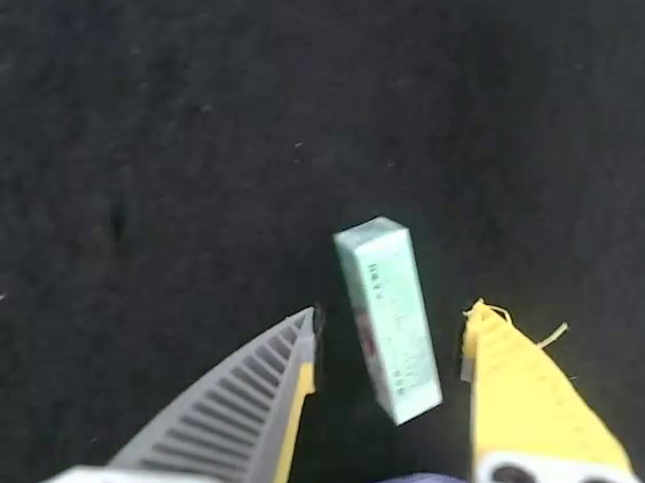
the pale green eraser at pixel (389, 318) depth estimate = 154 mm.
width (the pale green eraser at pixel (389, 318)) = 23 mm.
